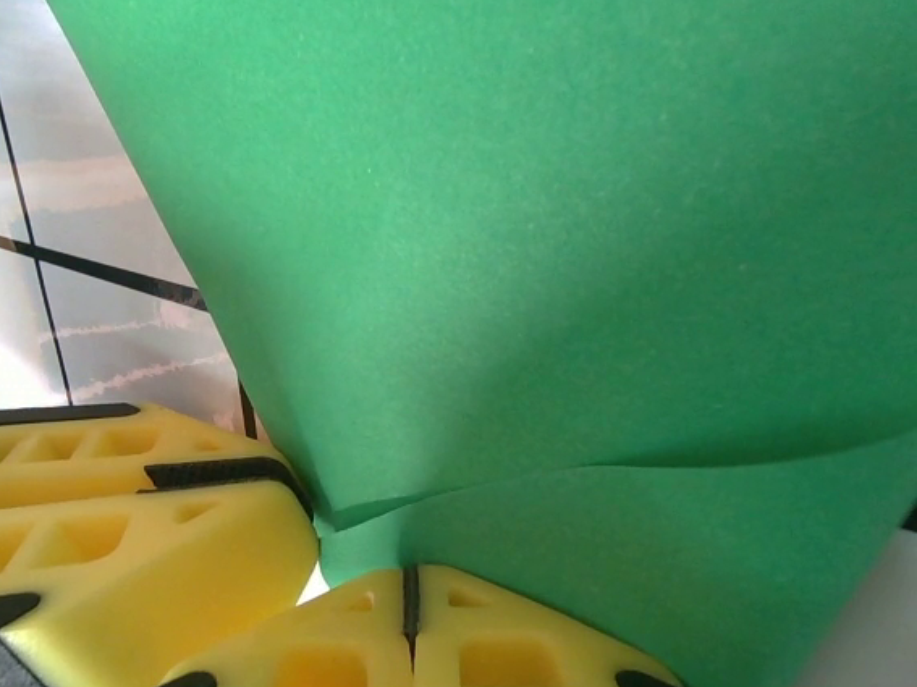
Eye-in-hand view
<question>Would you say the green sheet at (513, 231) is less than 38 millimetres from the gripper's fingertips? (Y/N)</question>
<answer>N</answer>
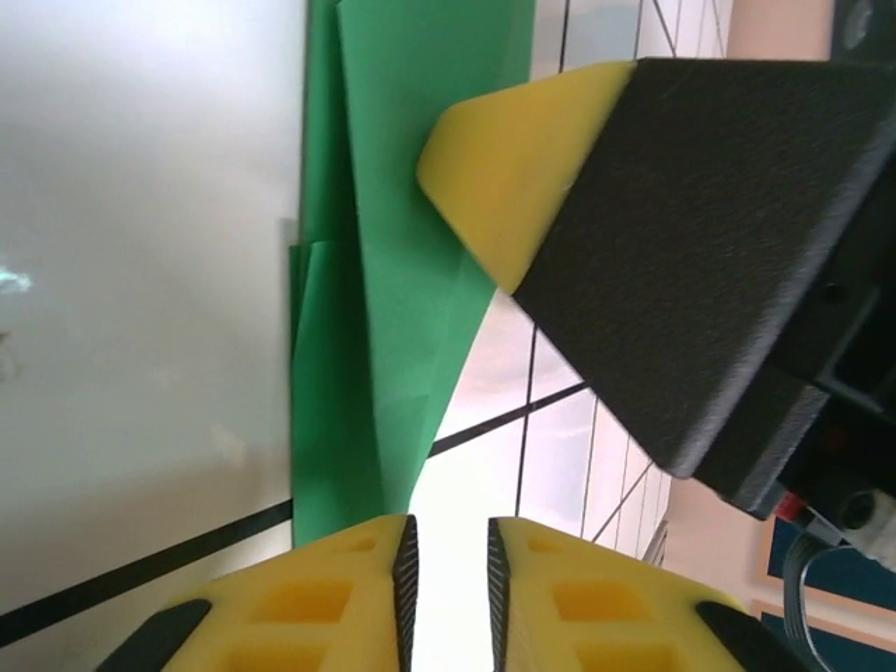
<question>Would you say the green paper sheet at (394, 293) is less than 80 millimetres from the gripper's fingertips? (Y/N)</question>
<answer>Y</answer>
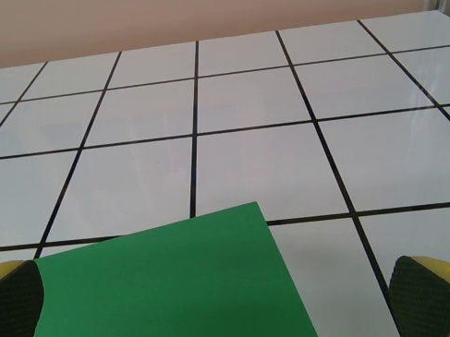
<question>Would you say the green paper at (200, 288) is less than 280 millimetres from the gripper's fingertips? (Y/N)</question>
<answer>Y</answer>
